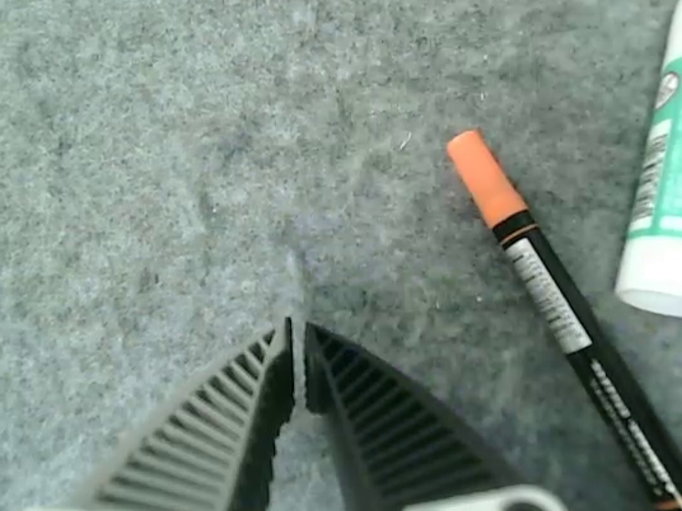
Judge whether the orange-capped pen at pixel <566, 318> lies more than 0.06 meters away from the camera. yes
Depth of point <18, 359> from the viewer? approx. 0.153 meters
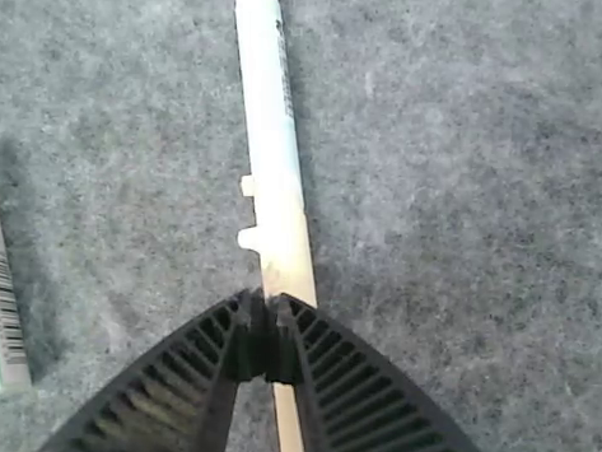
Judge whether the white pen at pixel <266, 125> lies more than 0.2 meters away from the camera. no
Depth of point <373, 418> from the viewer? approx. 0.091 meters
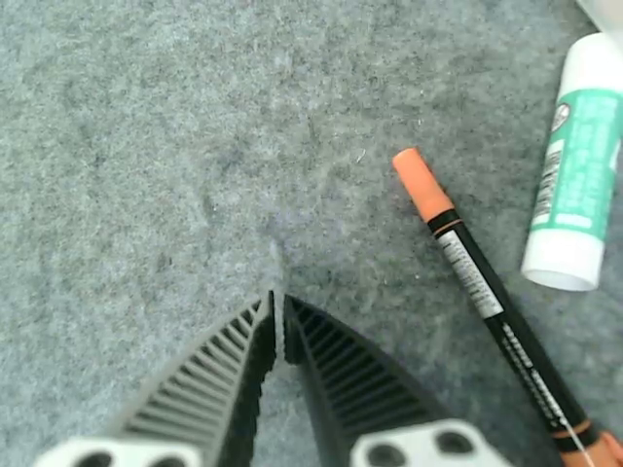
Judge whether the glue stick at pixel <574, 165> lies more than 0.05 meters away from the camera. yes
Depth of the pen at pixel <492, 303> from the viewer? approx. 0.130 meters
